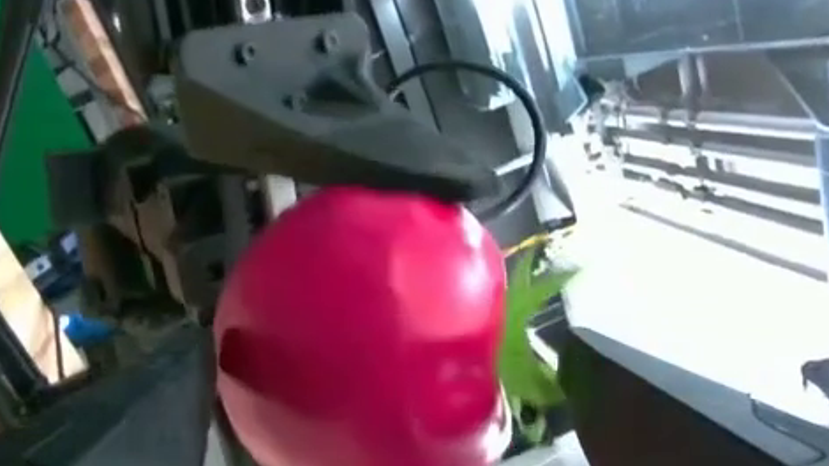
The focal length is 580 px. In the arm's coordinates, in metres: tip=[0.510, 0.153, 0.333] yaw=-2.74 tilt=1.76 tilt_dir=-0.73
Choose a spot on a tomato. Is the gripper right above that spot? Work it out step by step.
Tomato: at (360, 352)
Going straight down, the gripper lands at: (274, 417)
Error right in the picture ~ -0.005 m (measured in the arm's xy plane; from this camera angle, the point appears right of the landing spot)
Error up in the picture ~ -0.013 m (measured in the arm's xy plane; from this camera angle, the point appears above the landing spot)
Picture right, in the arm's axes = (cos(yaw), sin(yaw)) = (cos(-2.74), sin(-2.74)) = (-0.920, -0.391)
Picture up, in the arm's axes = (-sin(yaw), cos(yaw)) = (0.391, -0.920)
Move = error right * picture right + error up * picture up = -0.005 * (-0.920, -0.391) + (-0.013) * (0.391, -0.920) = (0.000, 0.014) m
New position = tip + move = (0.510, 0.153) + (0.000, 0.014) = (0.510, 0.167) m
Length of the move = sqrt(0.000**2 + 0.014**2) = 0.014 m
Lined up (within 0.02 m)? 0.014 < 0.02, so yes
